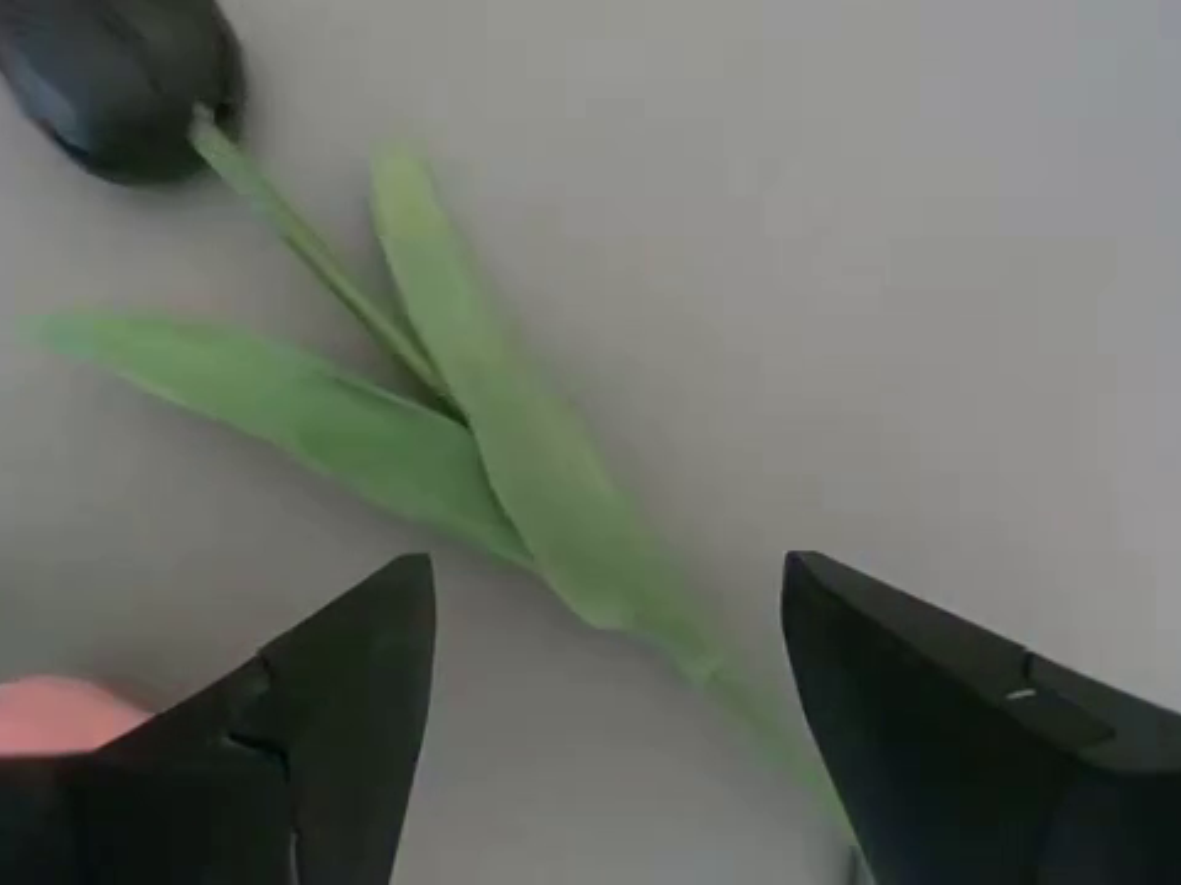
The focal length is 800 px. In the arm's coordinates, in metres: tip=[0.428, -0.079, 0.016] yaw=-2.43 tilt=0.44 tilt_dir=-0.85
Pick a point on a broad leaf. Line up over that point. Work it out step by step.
Broad leaf: at (382, 443)
Spot straight below the gripper: (599, 575)
Error right in the picture ~ -0.033 m
Error up in the picture ~ 0.020 m
Picture right, in the arm's axes = (cos(yaw), sin(yaw)) = (cos(-2.43), sin(-2.43)) = (-0.757, -0.653)
Picture up, in the arm's axes = (-sin(yaw), cos(yaw)) = (0.653, -0.757)
Move = error right * picture right + error up * picture up = -0.033 * (-0.757, -0.653) + 0.020 * (0.653, -0.757) = (0.038, 0.006) m
Target = tip + move = (0.428, -0.079) + (0.038, 0.006) = (0.466, -0.073) m
Distance to move = sqrt(0.038**2 + 0.006**2) = 0.038 m
Lined up already (within 0.02 m)? 0.038 >= 0.02, so no
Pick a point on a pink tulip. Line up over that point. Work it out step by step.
Pink tulip: at (47, 714)
Spot straight below the gripper: (599, 575)
Error right in the picture ~ -0.077 m
Error up in the picture ~ -0.018 m
Picture right, in the arm's axes = (cos(yaw), sin(yaw)) = (cos(-2.43), sin(-2.43)) = (-0.757, -0.653)
Picture up, in the arm's axes = (-sin(yaw), cos(yaw)) = (0.653, -0.757)
Move = error right * picture right + error up * picture up = -0.077 * (-0.757, -0.653) + (-0.018) * (0.653, -0.757) = (0.047, 0.064) m
Target = tip + move = (0.428, -0.079) + (0.047, 0.064) = (0.475, -0.015) m
Distance to move = sqrt(0.047**2 + 0.064**2) = 0.079 m
Lined up already (within 0.02 m)? 0.079 >= 0.02, so no
